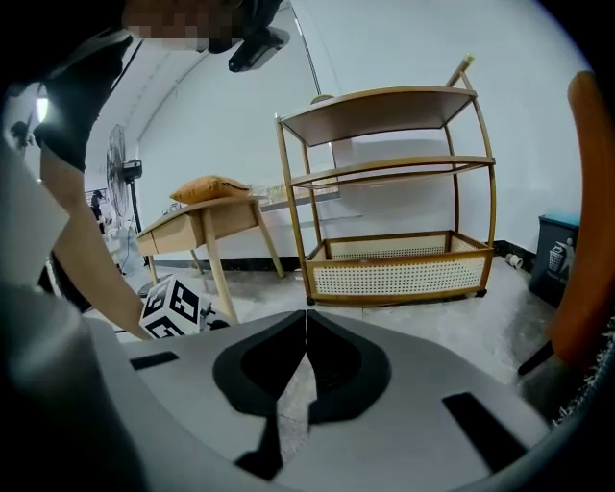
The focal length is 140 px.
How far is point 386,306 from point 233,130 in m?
1.49

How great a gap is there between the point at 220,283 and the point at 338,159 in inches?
28.04

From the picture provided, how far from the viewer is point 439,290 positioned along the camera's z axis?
36.2 cm

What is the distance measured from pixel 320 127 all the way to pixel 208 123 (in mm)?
1274

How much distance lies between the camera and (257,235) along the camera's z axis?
0.88 m

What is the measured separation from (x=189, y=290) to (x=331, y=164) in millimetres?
777

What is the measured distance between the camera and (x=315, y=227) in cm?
71.2

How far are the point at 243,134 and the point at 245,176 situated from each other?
33.6 centimetres

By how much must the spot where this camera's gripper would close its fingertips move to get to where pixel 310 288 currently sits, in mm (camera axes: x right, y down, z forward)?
(12, 118, 408)

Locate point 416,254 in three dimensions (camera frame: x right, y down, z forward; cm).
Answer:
(51.7, 6.1, 61.3)

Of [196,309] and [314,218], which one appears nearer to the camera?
[196,309]

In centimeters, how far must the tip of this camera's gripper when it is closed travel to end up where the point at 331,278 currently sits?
39.0

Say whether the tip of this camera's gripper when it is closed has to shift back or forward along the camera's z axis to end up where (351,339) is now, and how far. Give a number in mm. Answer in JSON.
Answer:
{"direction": "back", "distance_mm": 43}

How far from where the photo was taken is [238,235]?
0.92 meters

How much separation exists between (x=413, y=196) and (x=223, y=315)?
816 millimetres

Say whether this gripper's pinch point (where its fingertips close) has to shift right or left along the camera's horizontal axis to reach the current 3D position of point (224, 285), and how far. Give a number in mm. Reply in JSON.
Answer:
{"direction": "left", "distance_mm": 289}

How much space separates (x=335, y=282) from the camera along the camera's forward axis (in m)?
0.48

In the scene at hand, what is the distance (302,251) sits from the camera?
0.51 m

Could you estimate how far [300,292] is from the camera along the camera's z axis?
2.143 ft

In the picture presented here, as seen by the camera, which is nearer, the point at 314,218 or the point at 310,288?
the point at 310,288

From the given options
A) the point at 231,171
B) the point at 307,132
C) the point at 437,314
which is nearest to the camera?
the point at 437,314

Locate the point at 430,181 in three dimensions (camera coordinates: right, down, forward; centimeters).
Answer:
(55.3, -27.8, 53.1)

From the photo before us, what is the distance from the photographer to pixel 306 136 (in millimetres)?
527

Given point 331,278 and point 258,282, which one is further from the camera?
point 258,282

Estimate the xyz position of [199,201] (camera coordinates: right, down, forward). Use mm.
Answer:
(-369, -135, 414)

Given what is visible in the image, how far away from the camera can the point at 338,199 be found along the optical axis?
68.1cm

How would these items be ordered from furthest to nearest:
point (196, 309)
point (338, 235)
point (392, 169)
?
point (338, 235) → point (392, 169) → point (196, 309)
